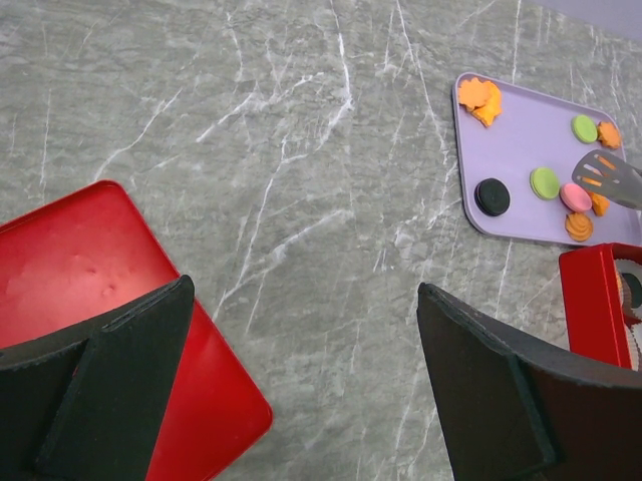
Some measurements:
Pick the nearer of the surface at (365, 374) and the surface at (581, 81). Answer in a sentence.
=> It's the surface at (365, 374).
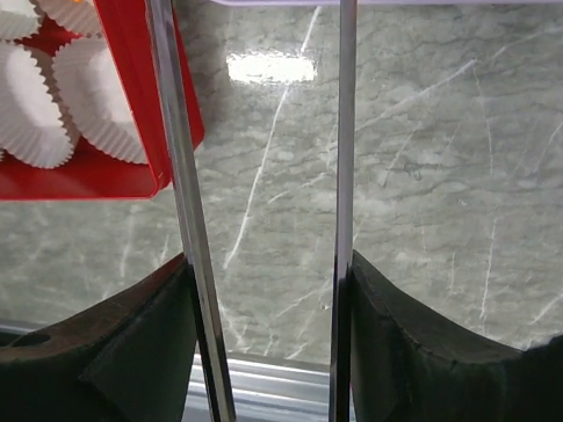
Pick the nearer of the surface at (488, 21) and the surface at (474, 168). Answer in a sentence.
=> It's the surface at (488, 21).
